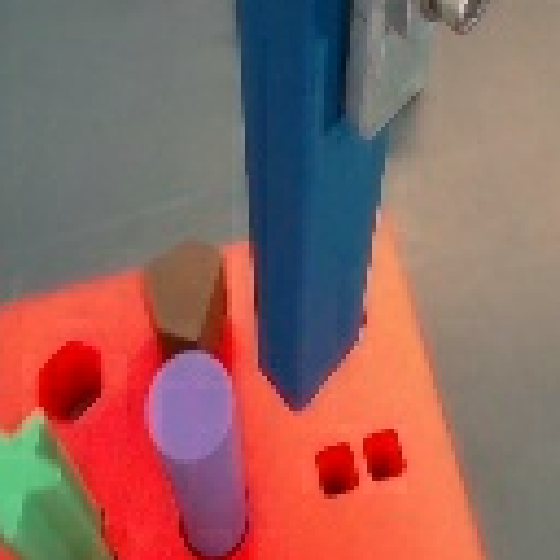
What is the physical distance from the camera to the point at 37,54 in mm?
535

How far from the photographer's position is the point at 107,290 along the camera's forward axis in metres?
0.395

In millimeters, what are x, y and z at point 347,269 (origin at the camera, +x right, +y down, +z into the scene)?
(19, -3, 198)

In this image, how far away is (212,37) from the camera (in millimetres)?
539

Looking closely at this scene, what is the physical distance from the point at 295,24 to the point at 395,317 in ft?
0.901

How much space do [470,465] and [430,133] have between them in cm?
18.6

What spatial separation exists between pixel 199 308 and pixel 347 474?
10.7 cm

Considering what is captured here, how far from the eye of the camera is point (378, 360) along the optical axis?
37.6 cm

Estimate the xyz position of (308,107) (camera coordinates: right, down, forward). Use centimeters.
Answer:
(0.6, -2.6, 13.6)

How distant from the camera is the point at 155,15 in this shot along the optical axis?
1.803 feet

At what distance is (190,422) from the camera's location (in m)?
0.257

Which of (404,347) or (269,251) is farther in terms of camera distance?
(404,347)

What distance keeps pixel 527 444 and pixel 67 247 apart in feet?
1.009

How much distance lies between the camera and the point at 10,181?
487mm

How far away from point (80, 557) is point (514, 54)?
1.359ft

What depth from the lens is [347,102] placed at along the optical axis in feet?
0.456

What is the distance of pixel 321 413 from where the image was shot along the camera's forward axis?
0.365 meters

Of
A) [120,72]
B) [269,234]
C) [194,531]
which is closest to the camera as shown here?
[269,234]

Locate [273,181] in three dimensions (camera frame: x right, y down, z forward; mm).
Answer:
(-2, -18, 162)

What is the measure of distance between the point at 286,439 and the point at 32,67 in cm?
32.0

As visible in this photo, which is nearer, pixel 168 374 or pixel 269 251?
pixel 269 251

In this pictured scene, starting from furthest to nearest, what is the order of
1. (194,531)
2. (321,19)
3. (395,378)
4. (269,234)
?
1. (395,378)
2. (194,531)
3. (269,234)
4. (321,19)

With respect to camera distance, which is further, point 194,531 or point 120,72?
point 120,72
